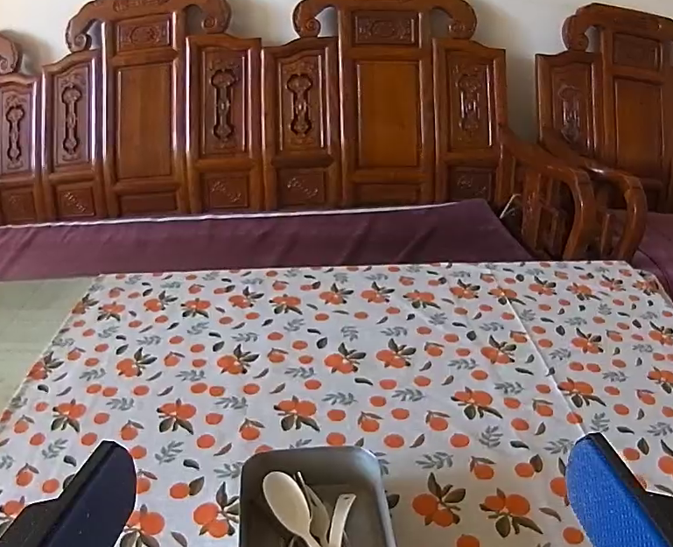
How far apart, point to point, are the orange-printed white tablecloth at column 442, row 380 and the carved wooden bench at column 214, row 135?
Roughly 1.108 meters.
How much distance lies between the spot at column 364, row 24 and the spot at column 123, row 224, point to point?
Roughly 0.889 meters.
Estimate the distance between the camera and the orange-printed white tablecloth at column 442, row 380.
Roughly 0.643 meters.
